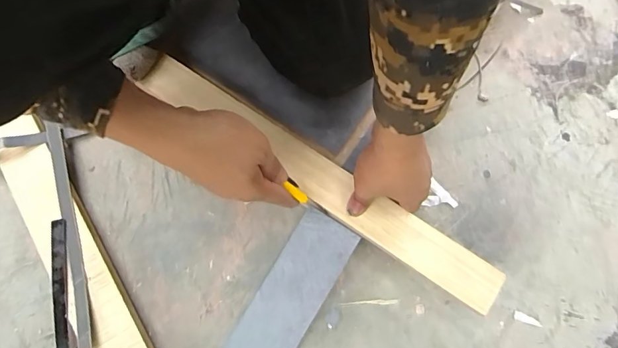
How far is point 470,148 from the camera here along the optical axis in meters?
0.537

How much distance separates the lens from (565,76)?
574 millimetres

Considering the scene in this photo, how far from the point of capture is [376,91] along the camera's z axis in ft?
1.123

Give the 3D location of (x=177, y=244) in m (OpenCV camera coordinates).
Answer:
(-0.164, 0.087, 0.497)

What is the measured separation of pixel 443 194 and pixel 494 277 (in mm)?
127

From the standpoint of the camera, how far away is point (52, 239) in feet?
1.568

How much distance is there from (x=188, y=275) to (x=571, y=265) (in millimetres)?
467

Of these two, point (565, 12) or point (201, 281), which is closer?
point (201, 281)

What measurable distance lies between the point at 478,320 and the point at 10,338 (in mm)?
541

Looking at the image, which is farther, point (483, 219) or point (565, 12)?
point (565, 12)

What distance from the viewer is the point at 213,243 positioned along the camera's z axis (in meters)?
0.497

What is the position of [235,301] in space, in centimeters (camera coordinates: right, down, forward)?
(-8.7, 15.1, 47.6)

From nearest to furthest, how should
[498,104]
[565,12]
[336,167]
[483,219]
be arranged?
[336,167], [483,219], [498,104], [565,12]

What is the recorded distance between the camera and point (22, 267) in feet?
1.610

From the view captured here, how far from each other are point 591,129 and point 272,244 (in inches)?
18.22

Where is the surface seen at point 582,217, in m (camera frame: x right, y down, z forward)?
(0.348, 0.055, 0.506)

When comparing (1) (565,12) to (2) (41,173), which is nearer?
(2) (41,173)

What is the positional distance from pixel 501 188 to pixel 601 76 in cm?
23.5

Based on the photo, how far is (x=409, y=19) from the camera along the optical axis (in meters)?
0.260

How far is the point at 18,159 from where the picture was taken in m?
0.506

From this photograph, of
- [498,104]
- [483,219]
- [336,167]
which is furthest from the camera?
[498,104]

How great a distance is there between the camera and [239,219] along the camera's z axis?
50.5cm

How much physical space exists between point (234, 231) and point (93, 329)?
18.4 centimetres
